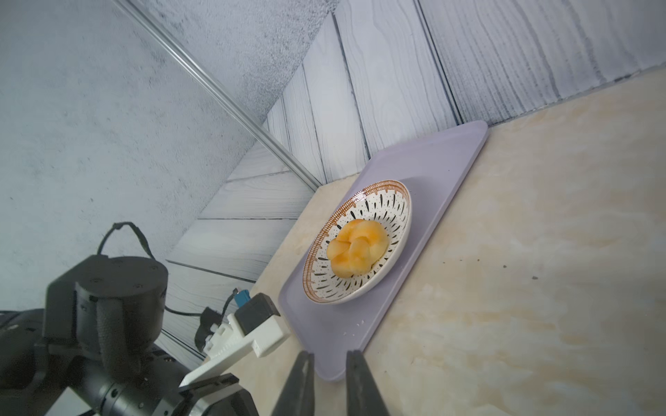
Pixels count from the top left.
What's the depth of the surface at <347, 259> in this frame? Answer in a sentence.
The range from the camera to the surface at <347, 259> is 30.3 cm.

Report the point-to-point distance between the surface at <347, 259> and the surface at <536, 153>. Answer in a sentence.
A straight line from the surface at <347, 259> to the surface at <536, 153> would be 22.8 cm long.

Estimate the camera's range to the surface at <74, 94>. Answer in a sentence.
The surface at <74, 94> is at a depth of 52.8 cm.

Distance from camera to the surface at <536, 153>: does it exceed 37 cm? Return a boolean.
false

